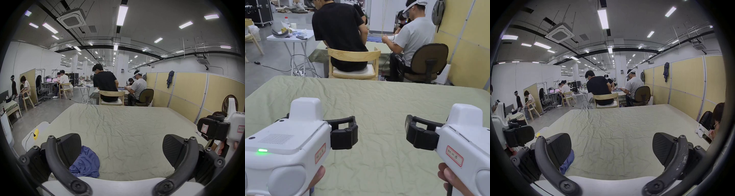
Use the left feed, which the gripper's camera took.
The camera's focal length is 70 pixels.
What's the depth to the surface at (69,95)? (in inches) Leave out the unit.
120.7
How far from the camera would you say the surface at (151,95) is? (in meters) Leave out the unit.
1.699
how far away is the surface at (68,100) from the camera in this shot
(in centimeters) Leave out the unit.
252.6
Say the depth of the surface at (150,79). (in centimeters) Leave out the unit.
296.1
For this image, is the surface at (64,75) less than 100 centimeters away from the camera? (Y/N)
N
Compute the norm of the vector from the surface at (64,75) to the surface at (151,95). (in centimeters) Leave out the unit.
340.7
